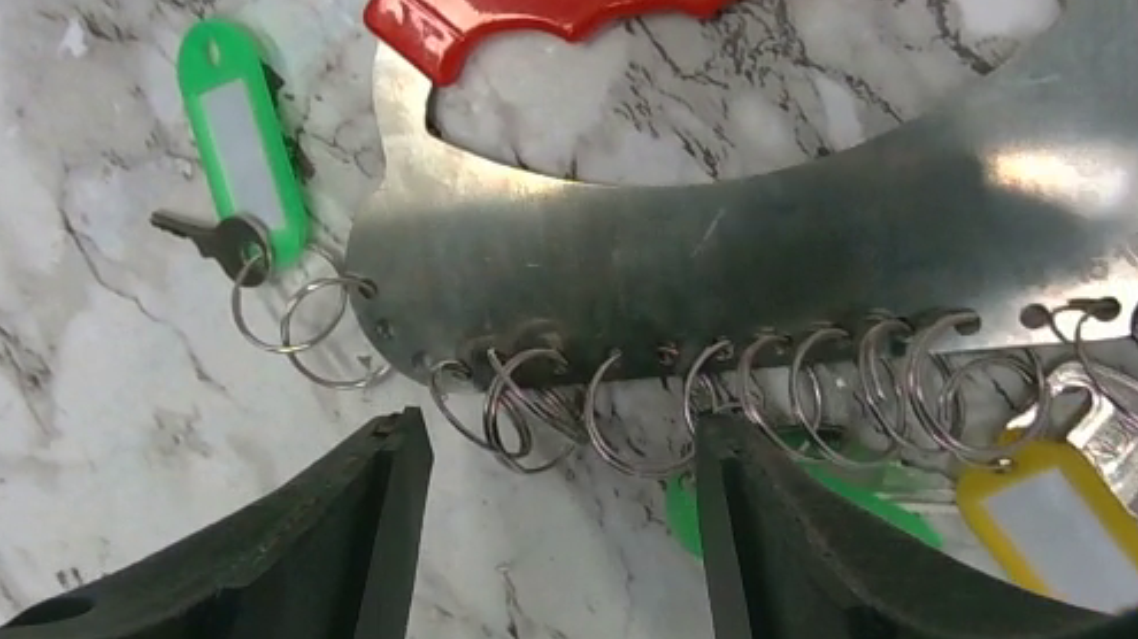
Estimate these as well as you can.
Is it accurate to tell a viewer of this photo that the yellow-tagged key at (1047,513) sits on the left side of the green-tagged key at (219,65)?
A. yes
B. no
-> B
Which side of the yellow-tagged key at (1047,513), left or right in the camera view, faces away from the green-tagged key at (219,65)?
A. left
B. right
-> B
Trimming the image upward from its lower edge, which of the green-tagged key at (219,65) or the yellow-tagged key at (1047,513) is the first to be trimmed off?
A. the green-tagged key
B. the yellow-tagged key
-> B
